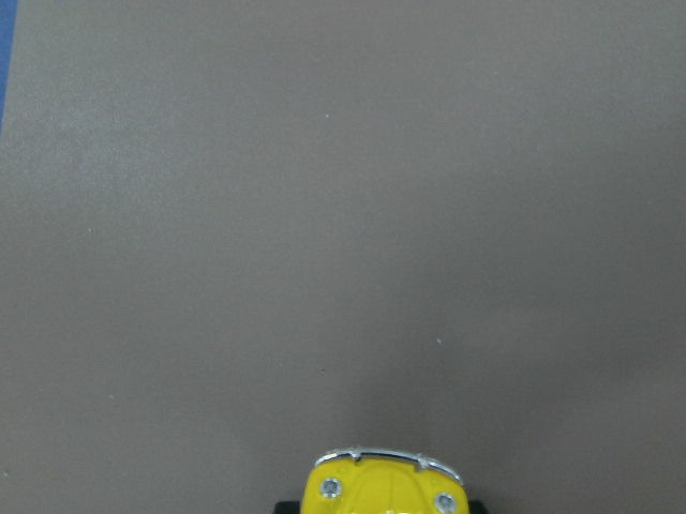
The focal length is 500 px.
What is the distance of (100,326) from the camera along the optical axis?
0.638 feet

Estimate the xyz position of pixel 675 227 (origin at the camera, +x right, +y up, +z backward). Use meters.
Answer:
(0.129, 0.012, -0.192)

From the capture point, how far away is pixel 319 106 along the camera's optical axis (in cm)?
20.8

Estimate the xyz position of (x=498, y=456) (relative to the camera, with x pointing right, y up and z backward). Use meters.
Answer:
(0.056, -0.071, -0.180)

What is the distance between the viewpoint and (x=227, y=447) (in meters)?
0.184

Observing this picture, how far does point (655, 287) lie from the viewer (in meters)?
0.188

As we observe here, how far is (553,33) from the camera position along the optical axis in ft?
0.687

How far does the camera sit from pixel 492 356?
186 millimetres

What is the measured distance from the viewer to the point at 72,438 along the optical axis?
0.187 metres

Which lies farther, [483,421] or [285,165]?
[285,165]

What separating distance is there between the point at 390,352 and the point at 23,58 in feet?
0.670

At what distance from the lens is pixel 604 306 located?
0.188m

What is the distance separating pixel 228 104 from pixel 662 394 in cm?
20.3

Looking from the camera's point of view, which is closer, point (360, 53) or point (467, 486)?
point (467, 486)

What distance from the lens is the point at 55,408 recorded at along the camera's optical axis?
0.189 m

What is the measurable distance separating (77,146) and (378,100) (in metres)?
0.128

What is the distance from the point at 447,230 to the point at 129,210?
12.9 cm

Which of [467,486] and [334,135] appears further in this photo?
[334,135]

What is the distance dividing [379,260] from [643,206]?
10.5cm

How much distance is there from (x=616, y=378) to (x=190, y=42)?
0.220 meters

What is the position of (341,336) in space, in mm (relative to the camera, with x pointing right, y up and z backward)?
(-1, -30, -190)
